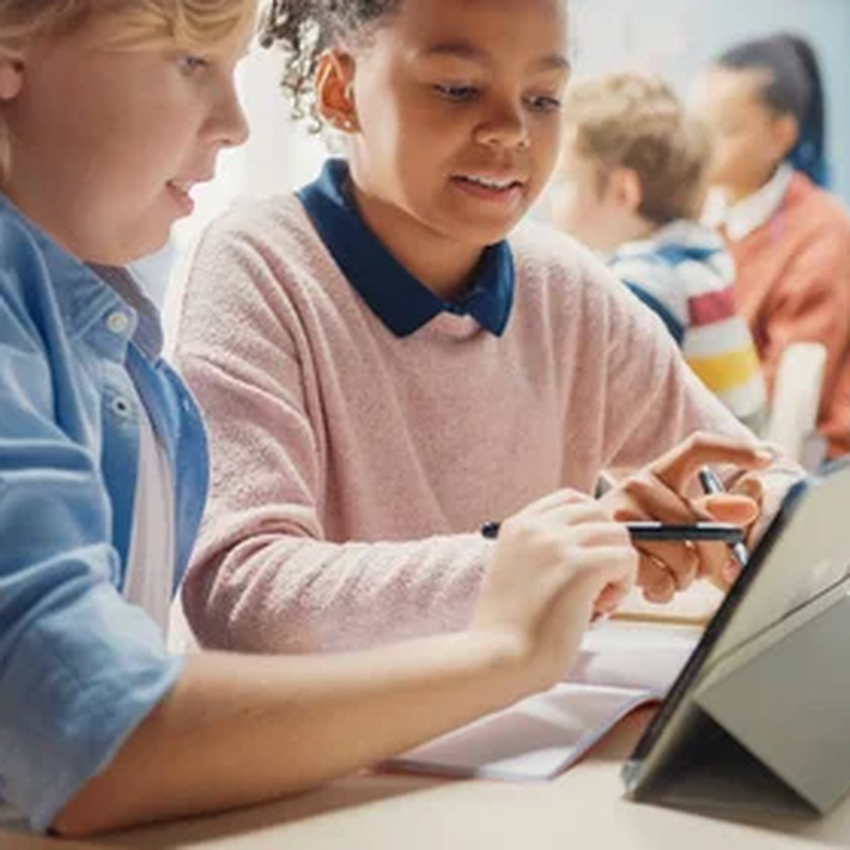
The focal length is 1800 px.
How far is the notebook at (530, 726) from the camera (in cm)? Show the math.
Opposite edges: (389, 766), (695, 638)
True size ≈ 19.8 cm
Size in pixels = √((695 - 389)² + (766 - 638)²) = 332 px
Depth = focal length × true size / size in pixels = 1800 × 19.8 / 332 = 107.3 cm
